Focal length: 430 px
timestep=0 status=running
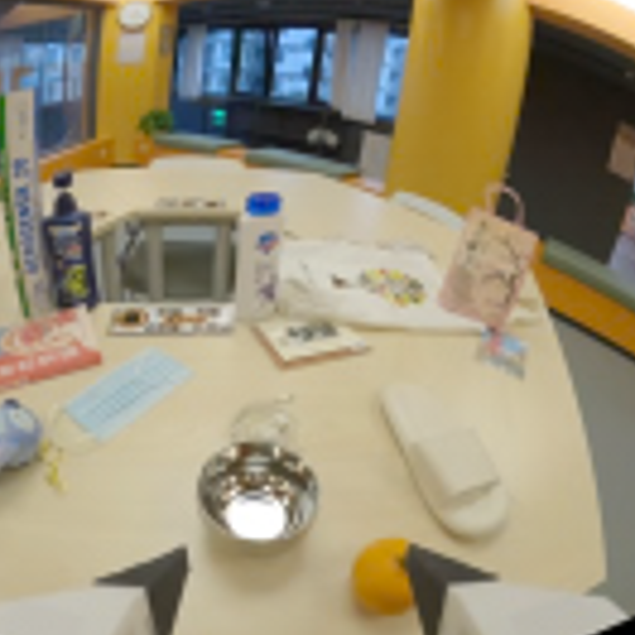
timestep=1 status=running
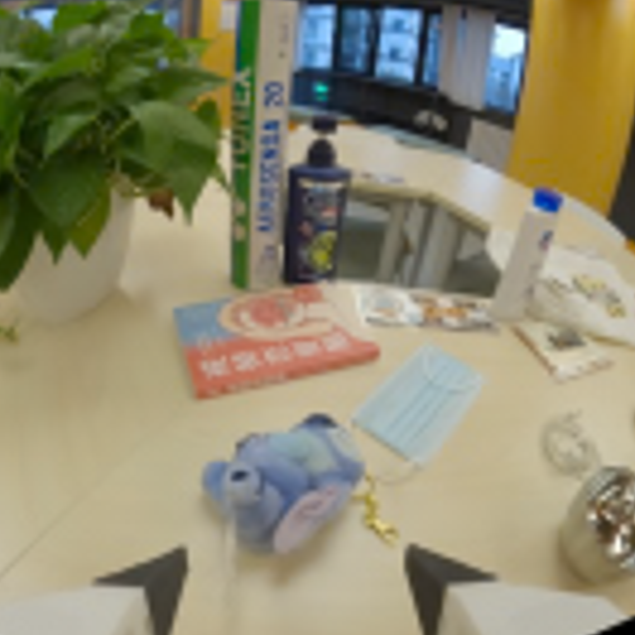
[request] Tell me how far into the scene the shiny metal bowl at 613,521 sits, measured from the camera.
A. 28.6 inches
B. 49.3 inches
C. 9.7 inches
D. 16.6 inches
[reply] C
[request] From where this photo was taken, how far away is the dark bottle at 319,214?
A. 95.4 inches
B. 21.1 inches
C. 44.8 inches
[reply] B
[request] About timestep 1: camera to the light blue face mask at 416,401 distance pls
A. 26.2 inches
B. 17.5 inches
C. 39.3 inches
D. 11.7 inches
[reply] B
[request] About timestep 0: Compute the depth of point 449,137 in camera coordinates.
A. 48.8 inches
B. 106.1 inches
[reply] B
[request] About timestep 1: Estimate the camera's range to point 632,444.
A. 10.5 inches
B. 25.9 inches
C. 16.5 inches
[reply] C
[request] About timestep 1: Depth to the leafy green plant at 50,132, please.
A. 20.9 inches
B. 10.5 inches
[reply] B
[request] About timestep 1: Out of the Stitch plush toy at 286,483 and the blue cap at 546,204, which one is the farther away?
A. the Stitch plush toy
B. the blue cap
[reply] B
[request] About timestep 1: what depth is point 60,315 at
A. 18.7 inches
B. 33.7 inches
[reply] A
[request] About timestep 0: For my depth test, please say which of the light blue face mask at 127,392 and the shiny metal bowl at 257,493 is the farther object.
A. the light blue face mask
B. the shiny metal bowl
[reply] A
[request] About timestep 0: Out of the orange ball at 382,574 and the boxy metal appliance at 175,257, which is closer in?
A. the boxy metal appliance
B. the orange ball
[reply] B
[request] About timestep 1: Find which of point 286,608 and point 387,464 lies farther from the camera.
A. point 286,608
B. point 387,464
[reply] B
